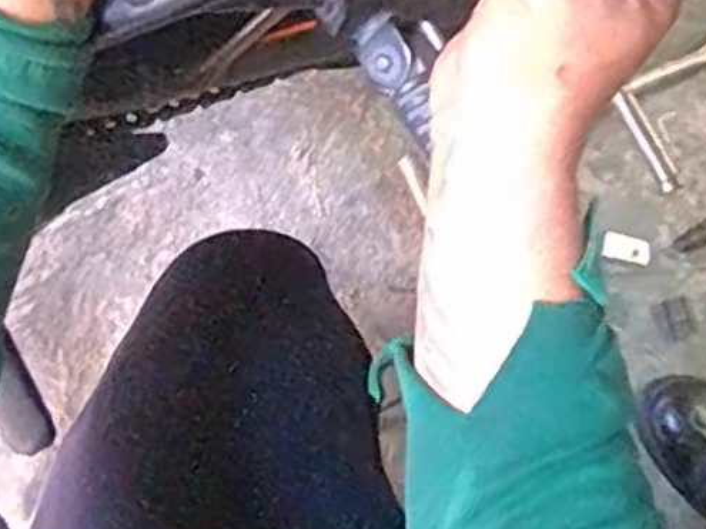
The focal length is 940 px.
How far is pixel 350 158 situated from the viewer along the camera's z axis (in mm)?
975

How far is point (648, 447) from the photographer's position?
2.900 feet

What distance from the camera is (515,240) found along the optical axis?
0.36 m

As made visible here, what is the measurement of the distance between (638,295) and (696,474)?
181mm

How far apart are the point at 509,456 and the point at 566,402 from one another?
3.0 centimetres

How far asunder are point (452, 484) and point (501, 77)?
0.16 m

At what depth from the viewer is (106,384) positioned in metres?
0.62

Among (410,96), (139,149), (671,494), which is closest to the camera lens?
(410,96)

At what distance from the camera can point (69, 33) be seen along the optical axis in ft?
1.16

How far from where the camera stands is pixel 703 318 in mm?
930

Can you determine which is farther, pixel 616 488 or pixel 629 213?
pixel 629 213

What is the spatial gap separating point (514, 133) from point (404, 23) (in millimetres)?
119

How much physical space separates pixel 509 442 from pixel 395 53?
18.8cm

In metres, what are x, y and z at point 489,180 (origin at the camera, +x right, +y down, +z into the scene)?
(0.052, -0.032, 0.363)

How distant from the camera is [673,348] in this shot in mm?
920

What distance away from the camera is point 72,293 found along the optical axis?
3.106 ft

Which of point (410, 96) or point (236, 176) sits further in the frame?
point (236, 176)

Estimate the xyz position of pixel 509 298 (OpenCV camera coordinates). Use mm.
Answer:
(60, 13, 360)

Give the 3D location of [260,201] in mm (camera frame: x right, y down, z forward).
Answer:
(-96, -64, 969)

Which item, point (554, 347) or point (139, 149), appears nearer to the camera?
point (554, 347)

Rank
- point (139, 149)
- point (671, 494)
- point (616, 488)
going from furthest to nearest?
point (671, 494) → point (139, 149) → point (616, 488)

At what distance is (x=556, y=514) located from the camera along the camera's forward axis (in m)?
0.35

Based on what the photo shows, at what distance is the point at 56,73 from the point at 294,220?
618mm
